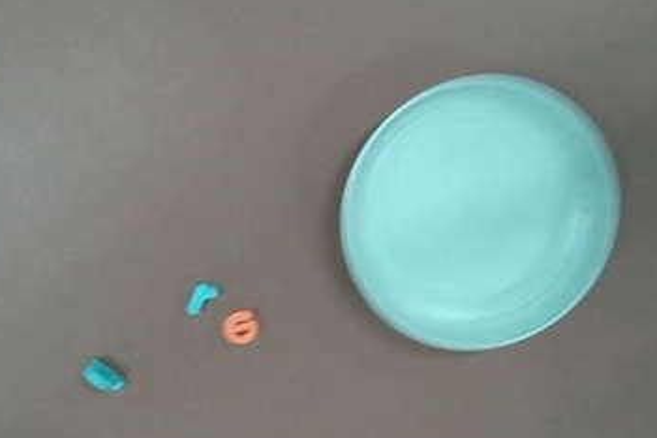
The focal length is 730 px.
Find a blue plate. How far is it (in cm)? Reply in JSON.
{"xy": [481, 205], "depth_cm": 54.4}
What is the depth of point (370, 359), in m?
0.572
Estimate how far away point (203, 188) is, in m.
0.545
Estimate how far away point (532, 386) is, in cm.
57.6
